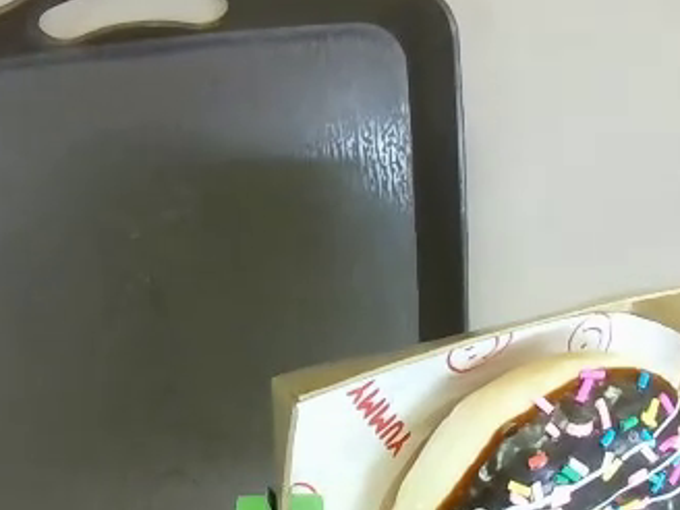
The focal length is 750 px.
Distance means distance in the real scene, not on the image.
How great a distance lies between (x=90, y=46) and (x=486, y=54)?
0.623 feet

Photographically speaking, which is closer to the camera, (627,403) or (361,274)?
(627,403)

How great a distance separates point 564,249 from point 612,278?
0.036m

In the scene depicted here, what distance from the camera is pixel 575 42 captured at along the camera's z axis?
36.6 cm

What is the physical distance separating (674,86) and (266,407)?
28.1 centimetres

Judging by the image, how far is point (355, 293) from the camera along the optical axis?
0.370 metres

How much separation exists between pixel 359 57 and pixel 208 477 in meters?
0.227

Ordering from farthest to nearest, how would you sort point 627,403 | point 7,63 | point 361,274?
1. point 361,274
2. point 7,63
3. point 627,403

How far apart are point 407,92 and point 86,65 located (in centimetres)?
15.2

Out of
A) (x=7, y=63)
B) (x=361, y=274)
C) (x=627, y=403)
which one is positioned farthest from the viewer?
(x=361, y=274)

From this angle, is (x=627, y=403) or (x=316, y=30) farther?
(x=316, y=30)

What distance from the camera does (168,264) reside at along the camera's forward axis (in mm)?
353

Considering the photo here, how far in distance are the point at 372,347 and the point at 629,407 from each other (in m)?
0.225

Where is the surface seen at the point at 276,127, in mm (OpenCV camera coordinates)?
(-29, -60, 348)

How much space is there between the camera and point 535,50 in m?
0.363

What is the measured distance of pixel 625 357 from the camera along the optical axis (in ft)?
0.561

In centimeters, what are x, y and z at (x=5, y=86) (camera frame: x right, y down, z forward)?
(-15.5, -8.1, 32.3)

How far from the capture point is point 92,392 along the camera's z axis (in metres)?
0.359

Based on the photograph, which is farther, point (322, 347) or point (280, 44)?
point (322, 347)

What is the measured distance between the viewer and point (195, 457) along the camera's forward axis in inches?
14.76

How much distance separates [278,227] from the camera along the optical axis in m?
0.357

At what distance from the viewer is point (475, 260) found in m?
0.380

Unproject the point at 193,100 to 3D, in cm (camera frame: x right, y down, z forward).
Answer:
(-6.7, -7.2, 33.9)
